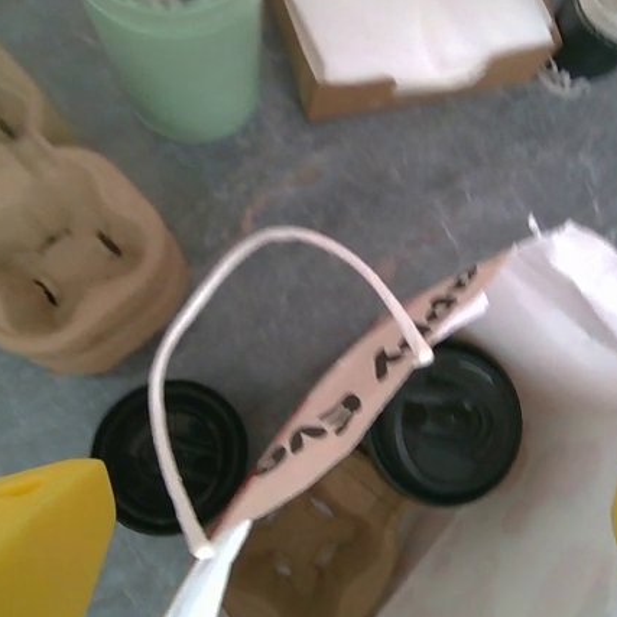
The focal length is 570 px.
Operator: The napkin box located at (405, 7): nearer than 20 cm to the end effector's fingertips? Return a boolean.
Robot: false
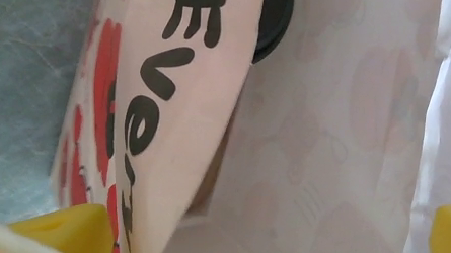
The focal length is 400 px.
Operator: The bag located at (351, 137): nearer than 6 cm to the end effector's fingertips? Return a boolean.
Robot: false
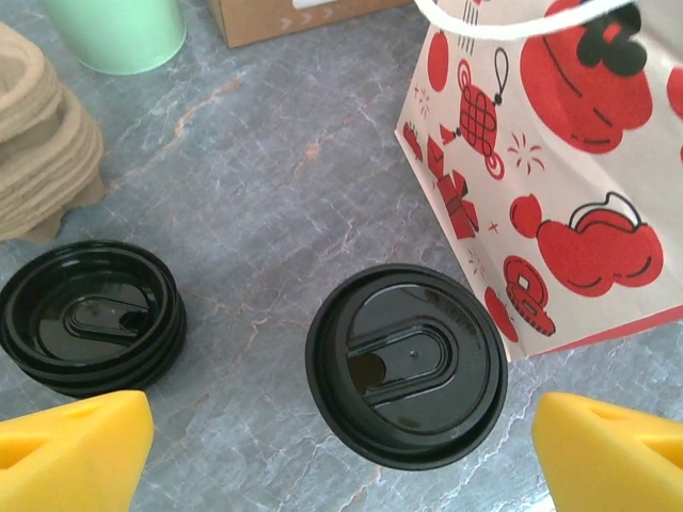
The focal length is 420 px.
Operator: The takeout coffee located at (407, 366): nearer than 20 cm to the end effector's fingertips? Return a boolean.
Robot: true
